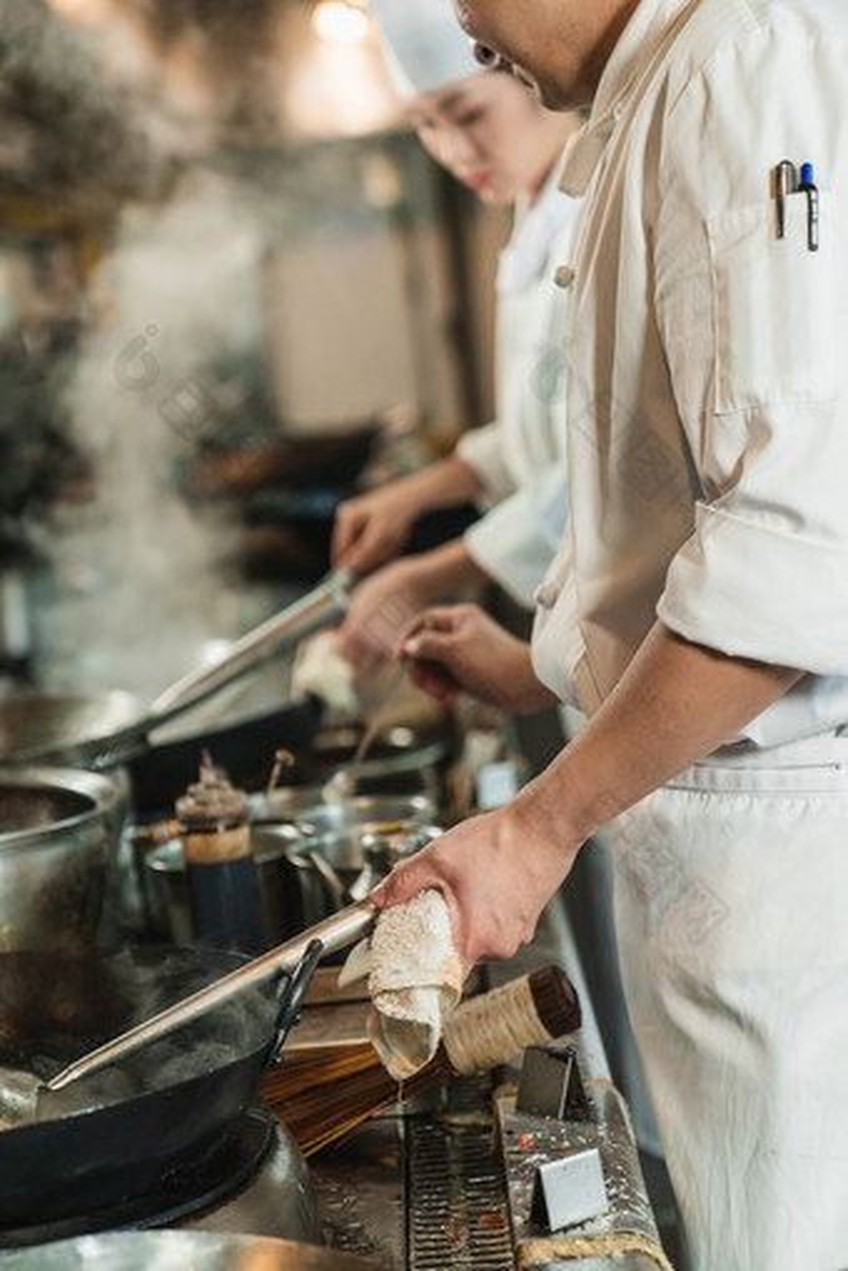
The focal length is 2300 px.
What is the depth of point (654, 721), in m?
1.619
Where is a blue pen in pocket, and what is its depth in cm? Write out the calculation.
Location: (809, 205)
Opposite edges: (806, 165), (814, 250)
Span in pixels = √((814 - 806)² + (250 - 165)²) = 85 px
Real span ≈ 5.9 cm
Distance from the camera = focal length × real span / span in pixels = 2300 × 5.9 / 85 = 159.6 cm
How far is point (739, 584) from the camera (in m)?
1.595
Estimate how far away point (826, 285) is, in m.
1.604
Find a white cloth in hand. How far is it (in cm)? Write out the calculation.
Location: (407, 983)
Opposite edges: (400, 1080), (417, 895)
Span in pixels = √((417 - 400)² + (1080 - 895)²) = 186 px
Real span ≈ 12.9 cm
Distance from the camera = focal length × real span / span in pixels = 2300 × 12.9 / 186 = 159.5 cm
